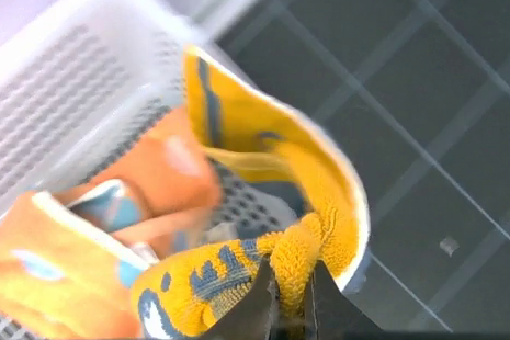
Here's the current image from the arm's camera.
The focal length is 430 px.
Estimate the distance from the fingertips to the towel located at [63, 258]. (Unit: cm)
26.5 cm
